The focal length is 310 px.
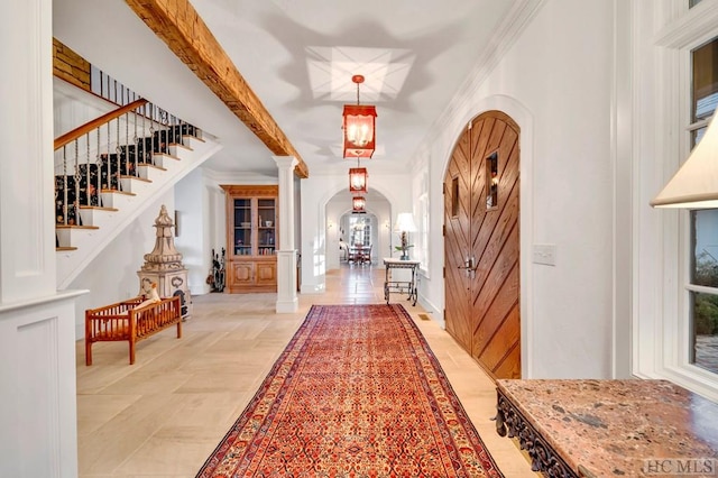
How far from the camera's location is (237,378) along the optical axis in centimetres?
280

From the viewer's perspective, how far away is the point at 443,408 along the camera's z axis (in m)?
2.26

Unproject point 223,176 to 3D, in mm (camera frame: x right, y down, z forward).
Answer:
(-3221, -1484, 7426)

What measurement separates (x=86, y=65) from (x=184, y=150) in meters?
1.96

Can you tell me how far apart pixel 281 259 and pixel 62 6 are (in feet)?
12.6

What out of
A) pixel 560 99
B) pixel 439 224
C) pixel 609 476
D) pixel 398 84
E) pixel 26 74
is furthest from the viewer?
pixel 439 224

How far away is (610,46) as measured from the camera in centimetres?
146

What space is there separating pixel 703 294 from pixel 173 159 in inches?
199

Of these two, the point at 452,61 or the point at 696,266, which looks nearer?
the point at 696,266

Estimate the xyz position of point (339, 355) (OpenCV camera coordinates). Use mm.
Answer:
(-208, 1231, 3305)

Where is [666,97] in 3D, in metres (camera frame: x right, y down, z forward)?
(1.21, -0.56, 1.22)

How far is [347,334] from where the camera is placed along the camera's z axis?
3994 mm

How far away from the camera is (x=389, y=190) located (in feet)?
24.0

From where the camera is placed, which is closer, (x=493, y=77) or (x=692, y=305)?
(x=692, y=305)

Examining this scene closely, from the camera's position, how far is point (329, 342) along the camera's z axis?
3701 millimetres

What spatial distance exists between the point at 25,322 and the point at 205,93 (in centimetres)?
288

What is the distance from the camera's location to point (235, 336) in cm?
400

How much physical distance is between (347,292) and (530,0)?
19.9 feet

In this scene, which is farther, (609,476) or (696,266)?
(696,266)

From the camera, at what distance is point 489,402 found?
7.74 feet

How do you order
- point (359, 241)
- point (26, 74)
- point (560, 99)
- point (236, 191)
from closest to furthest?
1. point (26, 74)
2. point (560, 99)
3. point (236, 191)
4. point (359, 241)

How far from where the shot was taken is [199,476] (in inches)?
65.2

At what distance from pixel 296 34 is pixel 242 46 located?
1.62 feet
